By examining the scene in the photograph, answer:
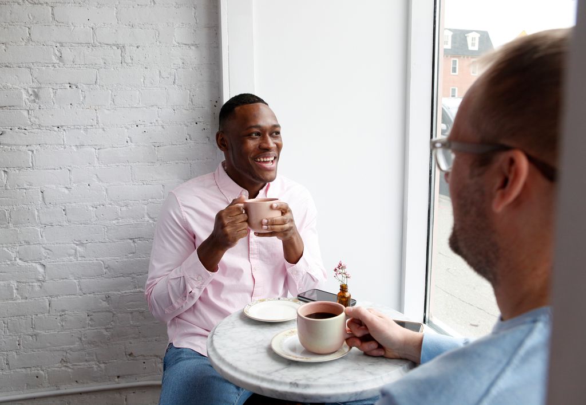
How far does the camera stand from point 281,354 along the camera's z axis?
1111 mm

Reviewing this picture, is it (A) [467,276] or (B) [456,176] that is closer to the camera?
(B) [456,176]

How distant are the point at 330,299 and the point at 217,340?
38 centimetres

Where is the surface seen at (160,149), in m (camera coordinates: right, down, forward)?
(-0.60, -0.24, 2.14)

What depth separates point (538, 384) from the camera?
59 centimetres

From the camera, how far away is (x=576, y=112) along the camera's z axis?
253 millimetres

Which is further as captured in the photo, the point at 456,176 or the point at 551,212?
the point at 456,176

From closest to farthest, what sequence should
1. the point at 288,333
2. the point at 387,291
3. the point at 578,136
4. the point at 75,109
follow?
the point at 578,136 → the point at 288,333 → the point at 75,109 → the point at 387,291

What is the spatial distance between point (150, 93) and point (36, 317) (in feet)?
3.72

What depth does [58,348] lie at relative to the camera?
2193 millimetres

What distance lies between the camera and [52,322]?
2172mm

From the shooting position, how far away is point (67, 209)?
211cm

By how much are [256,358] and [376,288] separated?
1.42 meters

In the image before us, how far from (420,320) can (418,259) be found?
1.13ft

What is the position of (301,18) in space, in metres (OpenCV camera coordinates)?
(0.04, -0.84, 2.17)

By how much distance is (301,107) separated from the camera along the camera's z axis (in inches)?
87.7

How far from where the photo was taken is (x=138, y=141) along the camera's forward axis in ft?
6.95

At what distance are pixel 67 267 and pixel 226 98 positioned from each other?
105cm

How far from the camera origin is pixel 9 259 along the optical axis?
211 cm

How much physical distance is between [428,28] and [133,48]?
54.3 inches

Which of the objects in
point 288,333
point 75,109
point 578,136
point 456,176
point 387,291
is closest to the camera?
point 578,136

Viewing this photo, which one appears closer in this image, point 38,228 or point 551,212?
point 551,212

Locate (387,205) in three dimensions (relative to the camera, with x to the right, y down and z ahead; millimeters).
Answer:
(476, 14, 2402)
